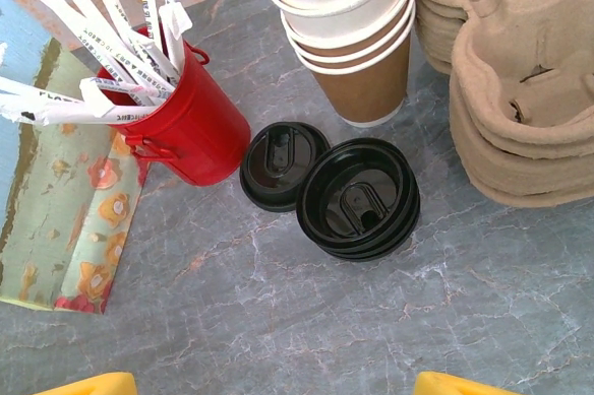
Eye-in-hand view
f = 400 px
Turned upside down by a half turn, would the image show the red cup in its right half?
Yes

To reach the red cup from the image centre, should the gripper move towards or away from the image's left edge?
Towards

